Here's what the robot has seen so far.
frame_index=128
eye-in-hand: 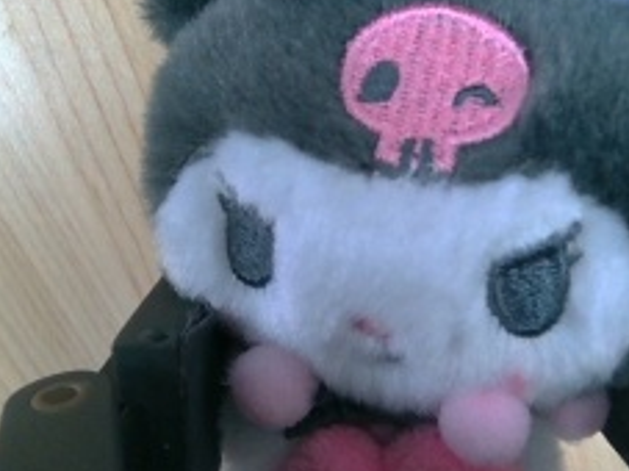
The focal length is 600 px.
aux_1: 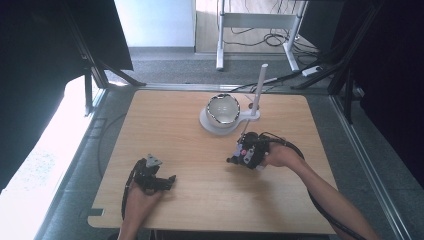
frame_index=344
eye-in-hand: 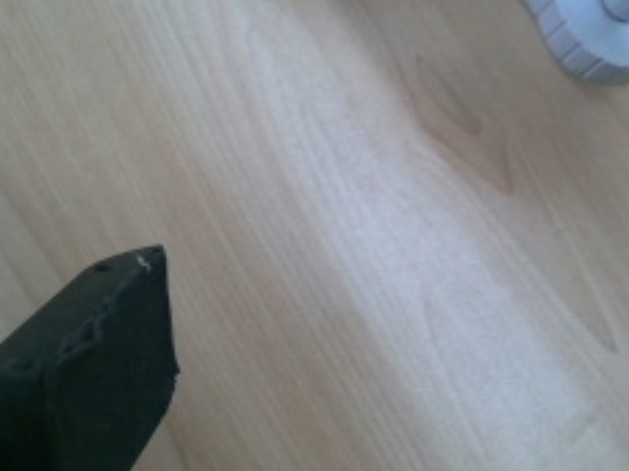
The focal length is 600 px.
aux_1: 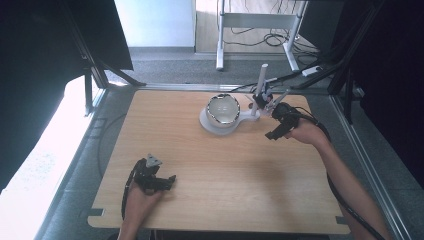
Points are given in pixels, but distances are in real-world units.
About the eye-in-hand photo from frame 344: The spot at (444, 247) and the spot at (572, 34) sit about 9.4 cm from each other.
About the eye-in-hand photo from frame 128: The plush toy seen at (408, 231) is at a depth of 6.5 cm.
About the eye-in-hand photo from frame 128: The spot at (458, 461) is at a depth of 6.8 cm.
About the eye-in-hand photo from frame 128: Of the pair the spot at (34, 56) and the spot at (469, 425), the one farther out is the spot at (34, 56).
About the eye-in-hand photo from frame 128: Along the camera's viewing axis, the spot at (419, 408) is 7.2 cm out.
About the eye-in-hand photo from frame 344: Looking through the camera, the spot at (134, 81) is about 21.7 cm away.
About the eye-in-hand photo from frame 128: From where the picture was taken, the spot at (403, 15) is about 6.1 cm away.
